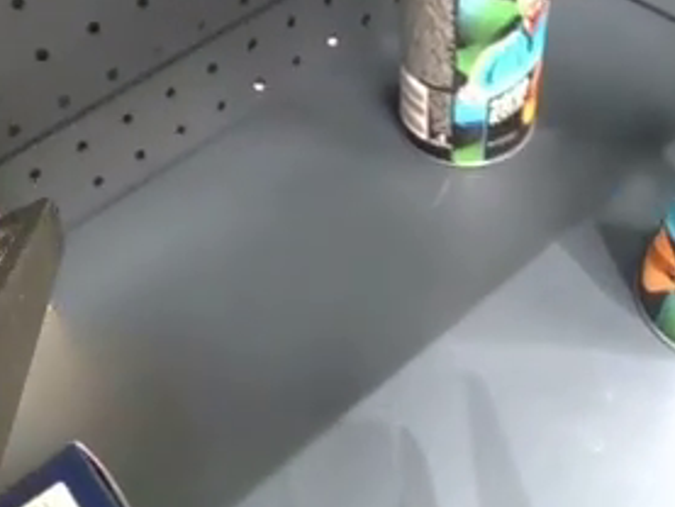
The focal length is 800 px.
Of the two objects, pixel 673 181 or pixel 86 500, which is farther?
pixel 673 181

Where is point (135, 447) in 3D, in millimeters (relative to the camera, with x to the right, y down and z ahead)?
(-79, 76, 309)

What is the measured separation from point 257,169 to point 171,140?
0.04 m

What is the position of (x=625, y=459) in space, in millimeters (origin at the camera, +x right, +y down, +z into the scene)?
(107, 77, 300)

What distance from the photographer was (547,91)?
0.43 m

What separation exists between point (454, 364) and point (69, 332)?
0.17m

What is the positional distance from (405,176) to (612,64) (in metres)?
0.14

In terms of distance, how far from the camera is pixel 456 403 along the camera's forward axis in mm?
316

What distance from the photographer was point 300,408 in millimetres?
317

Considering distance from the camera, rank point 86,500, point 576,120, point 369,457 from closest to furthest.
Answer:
point 86,500 → point 369,457 → point 576,120

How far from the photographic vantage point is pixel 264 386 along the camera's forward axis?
1.062 feet

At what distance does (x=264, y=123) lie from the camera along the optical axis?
0.42m

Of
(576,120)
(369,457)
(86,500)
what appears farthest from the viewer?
(576,120)

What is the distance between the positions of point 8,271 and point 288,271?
0.850 ft

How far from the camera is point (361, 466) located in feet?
0.99

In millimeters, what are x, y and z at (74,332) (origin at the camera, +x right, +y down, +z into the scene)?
(-114, 35, 345)

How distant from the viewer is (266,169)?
40.0 centimetres

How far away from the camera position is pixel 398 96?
427mm

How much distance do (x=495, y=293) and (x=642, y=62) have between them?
7.17 inches

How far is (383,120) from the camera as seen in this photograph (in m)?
0.42

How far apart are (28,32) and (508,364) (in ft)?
0.76

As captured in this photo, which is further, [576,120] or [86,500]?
[576,120]

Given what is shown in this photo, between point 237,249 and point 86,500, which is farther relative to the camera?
point 237,249
